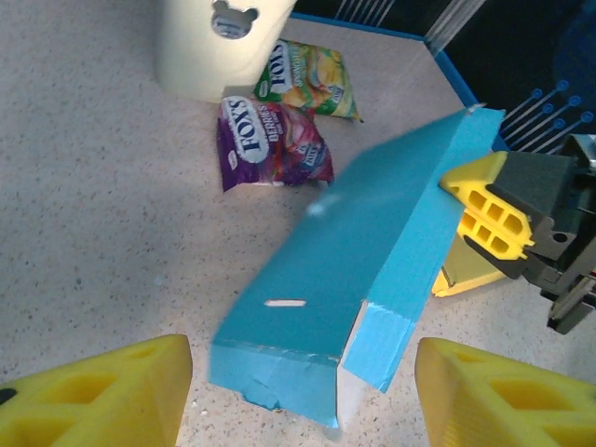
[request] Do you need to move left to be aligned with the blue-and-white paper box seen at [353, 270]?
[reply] no
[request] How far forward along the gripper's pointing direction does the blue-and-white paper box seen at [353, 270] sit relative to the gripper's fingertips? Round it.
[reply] 11 cm
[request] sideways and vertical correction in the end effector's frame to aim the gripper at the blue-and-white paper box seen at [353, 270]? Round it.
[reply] 3 cm right / 5 cm down
